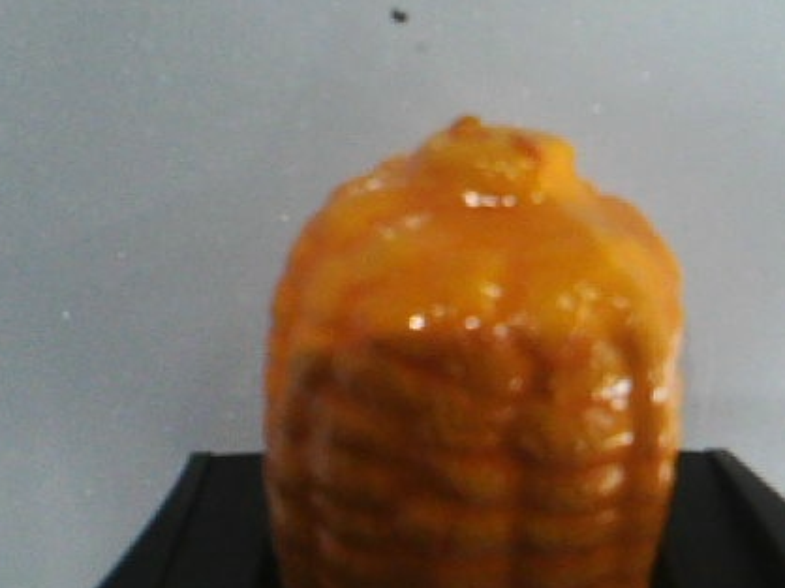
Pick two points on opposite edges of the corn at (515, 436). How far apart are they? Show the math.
Actual span ≈ 3.9 cm
Edges: (267, 428), (676, 442)
Apparent span = √((676 − 267)² + (442 − 428)²) = 409 px
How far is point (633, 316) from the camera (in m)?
0.082
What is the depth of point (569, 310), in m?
0.078
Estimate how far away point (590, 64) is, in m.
0.107
